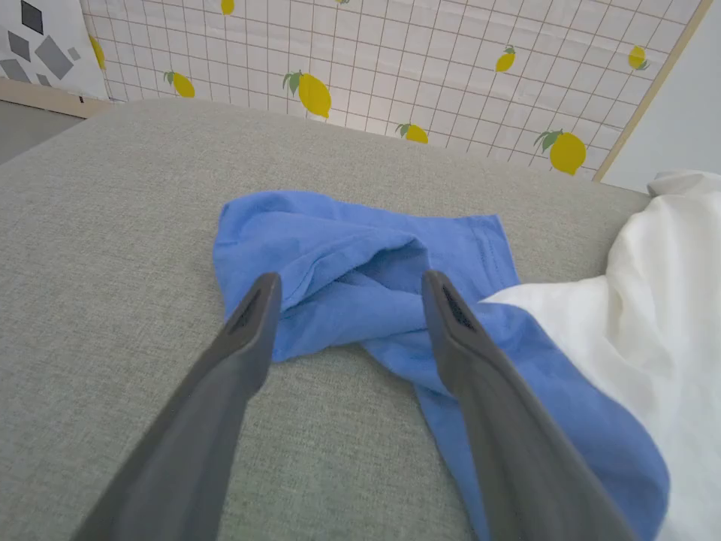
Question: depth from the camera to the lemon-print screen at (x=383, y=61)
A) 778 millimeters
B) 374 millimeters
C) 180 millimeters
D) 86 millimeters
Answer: A

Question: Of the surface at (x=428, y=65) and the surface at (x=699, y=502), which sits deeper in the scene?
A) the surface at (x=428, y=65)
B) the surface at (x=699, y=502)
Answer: A

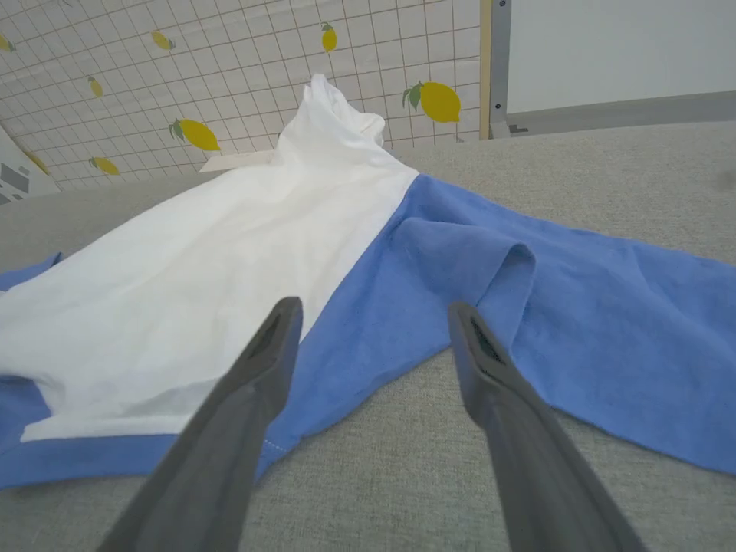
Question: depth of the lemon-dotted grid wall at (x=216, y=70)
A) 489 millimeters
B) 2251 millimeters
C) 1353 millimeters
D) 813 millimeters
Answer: D

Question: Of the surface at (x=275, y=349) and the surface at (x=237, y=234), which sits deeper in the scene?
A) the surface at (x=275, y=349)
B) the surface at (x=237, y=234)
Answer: B

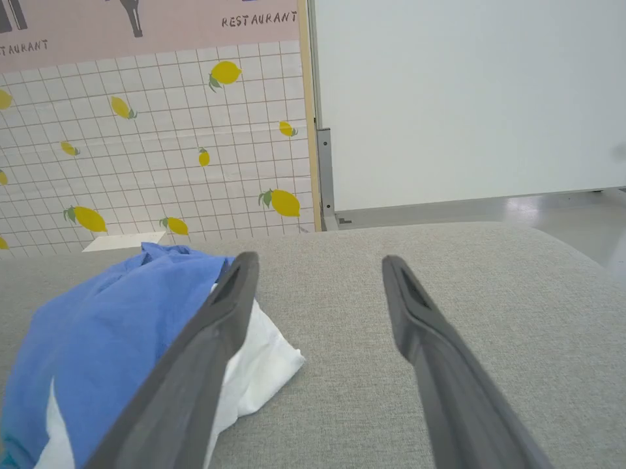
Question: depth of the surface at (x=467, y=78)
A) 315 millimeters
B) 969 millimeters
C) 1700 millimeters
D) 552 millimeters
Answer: B

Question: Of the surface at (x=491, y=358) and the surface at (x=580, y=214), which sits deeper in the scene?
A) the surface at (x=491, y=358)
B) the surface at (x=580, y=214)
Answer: B

